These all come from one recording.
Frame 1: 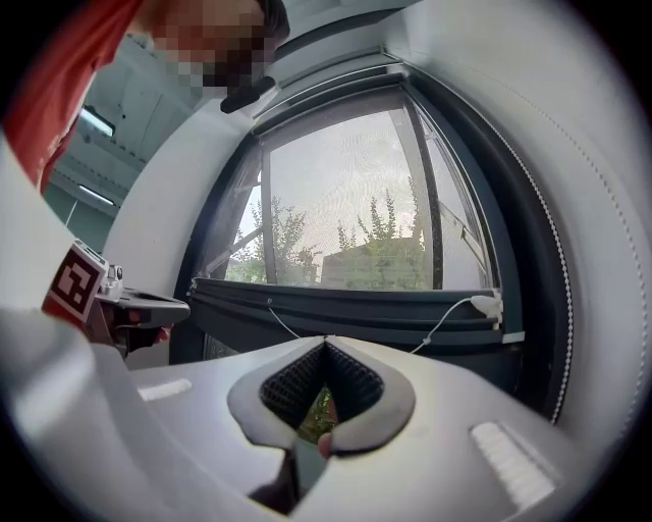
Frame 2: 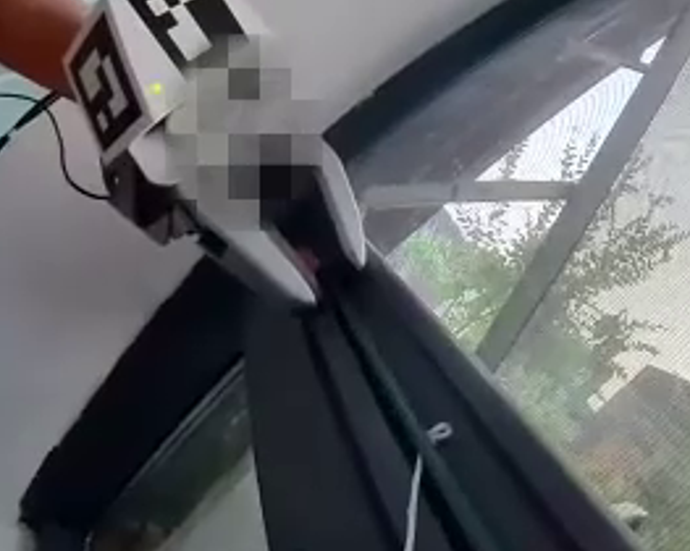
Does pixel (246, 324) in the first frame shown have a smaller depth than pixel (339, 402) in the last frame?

No

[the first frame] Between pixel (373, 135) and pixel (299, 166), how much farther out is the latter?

Roughly 14.1 cm

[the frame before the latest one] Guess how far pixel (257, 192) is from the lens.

Roughly 66.6 cm

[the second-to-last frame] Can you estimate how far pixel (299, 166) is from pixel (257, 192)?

Roughly 22.9 cm

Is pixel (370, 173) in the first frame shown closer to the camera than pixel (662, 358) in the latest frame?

No

